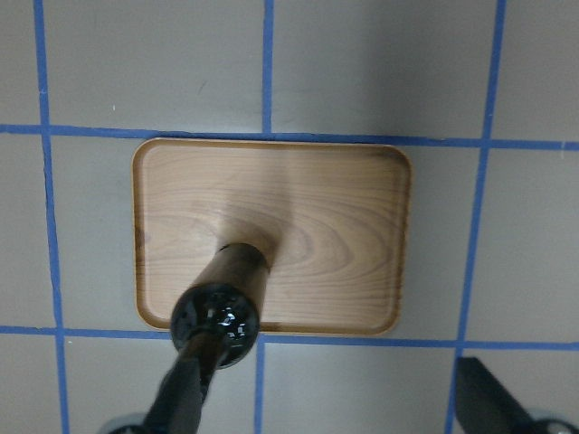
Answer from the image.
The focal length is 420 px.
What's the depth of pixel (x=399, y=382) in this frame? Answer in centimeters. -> 52.2 cm
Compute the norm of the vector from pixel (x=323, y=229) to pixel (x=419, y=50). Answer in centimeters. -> 22.1 cm
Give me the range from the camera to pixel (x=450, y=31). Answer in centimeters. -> 44.5 cm
